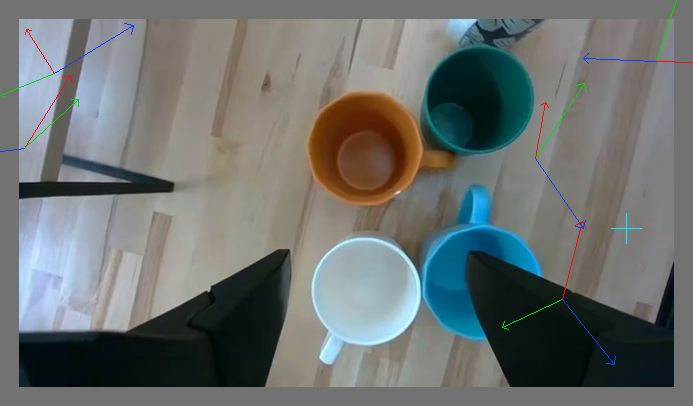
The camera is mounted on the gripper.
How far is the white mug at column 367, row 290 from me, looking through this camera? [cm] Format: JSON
{"result_cm": 32.6}
